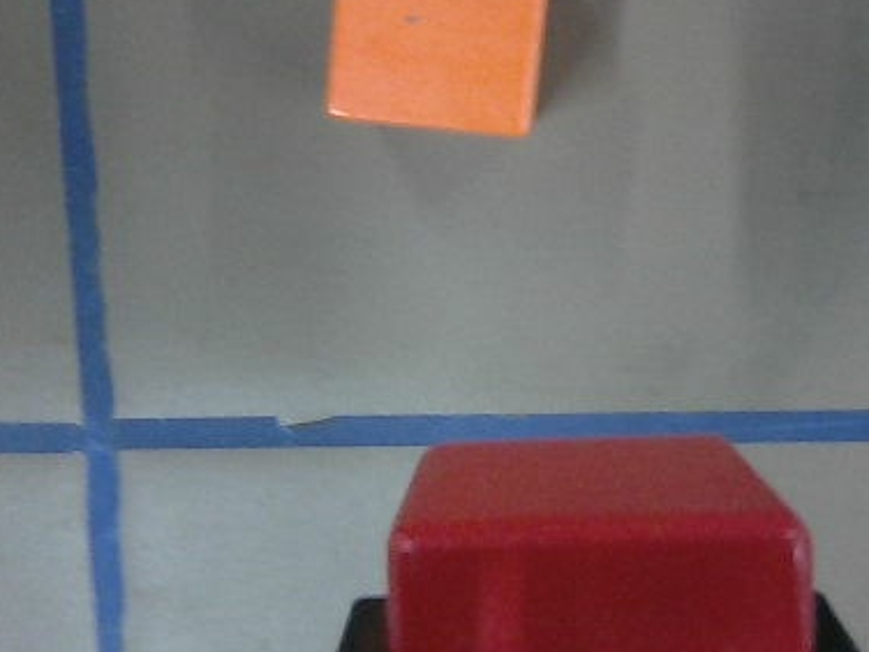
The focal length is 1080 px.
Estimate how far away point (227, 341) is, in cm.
31.8
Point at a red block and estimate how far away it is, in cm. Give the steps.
Pixel: (602, 599)
Edges: (391, 628), (812, 628)
Size in pixels = 812 - 391 = 421 px
Real size ~ 4.9 cm
Distance from the camera = focal length * real size / size in pixels = 1080 * 4.9 / 421 = 12.6 cm
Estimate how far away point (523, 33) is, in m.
0.25
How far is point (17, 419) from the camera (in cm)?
32.6
